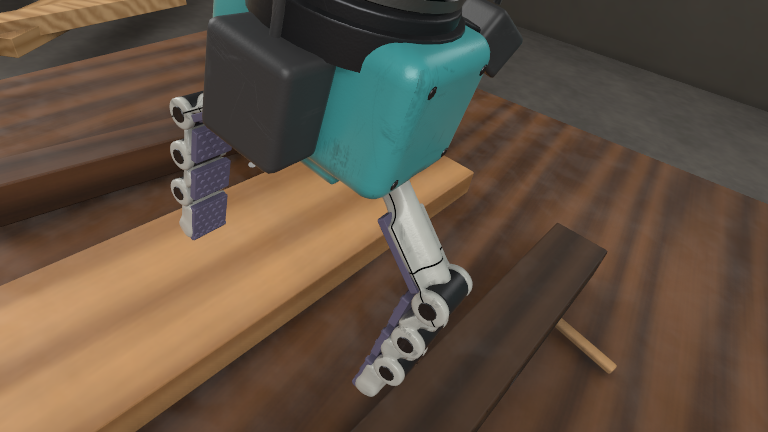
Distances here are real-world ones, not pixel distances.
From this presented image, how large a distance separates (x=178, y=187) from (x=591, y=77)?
2.295 m

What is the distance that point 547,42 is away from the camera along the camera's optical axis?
97.95 inches

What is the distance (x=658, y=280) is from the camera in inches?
18.13

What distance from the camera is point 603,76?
2.216m

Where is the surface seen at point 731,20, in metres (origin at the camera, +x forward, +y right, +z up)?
(2.138, 1.582, 0.890)

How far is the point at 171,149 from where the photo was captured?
23.2 centimetres

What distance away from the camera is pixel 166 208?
1.380 feet

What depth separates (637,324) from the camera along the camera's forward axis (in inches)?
16.12

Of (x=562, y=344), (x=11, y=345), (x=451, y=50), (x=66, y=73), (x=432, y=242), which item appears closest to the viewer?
(x=451, y=50)

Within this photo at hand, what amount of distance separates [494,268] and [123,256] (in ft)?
1.000

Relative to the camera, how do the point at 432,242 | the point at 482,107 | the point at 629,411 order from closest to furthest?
the point at 432,242 < the point at 629,411 < the point at 482,107

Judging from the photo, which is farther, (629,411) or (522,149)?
(522,149)

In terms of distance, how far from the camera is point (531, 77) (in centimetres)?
204.1

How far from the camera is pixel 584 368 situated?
36.3 cm

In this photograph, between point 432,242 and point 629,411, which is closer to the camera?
point 432,242

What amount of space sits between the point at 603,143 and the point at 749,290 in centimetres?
27.7

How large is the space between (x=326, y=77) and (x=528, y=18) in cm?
278.4

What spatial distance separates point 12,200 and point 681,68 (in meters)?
2.730

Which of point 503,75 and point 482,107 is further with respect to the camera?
point 503,75

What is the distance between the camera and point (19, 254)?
355mm

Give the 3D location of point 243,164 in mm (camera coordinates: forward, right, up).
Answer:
(491, -147, 54)

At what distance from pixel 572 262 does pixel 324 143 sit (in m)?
0.307

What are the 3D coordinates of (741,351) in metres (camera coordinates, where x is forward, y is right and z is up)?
(0.406, 0.309, -0.117)
